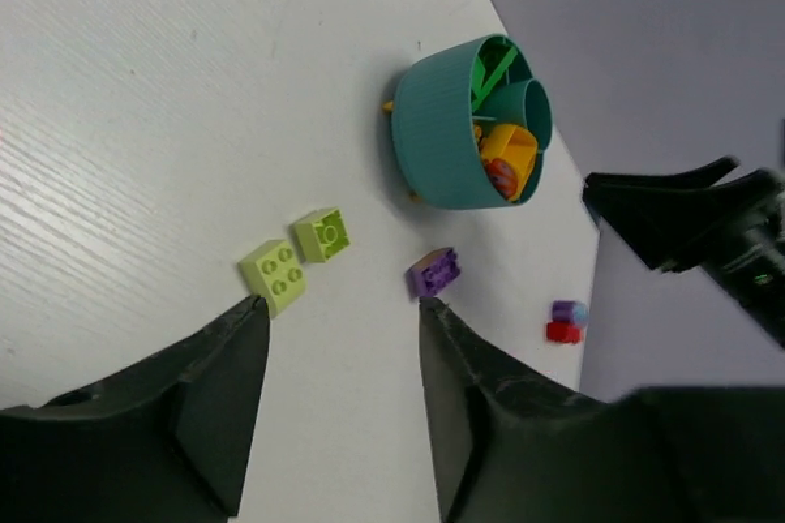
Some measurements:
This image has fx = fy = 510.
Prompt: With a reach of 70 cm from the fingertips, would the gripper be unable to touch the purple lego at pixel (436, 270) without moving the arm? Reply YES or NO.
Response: NO

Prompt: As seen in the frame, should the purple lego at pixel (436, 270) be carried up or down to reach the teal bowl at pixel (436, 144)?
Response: up

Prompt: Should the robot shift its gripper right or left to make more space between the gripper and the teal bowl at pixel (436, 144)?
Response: left

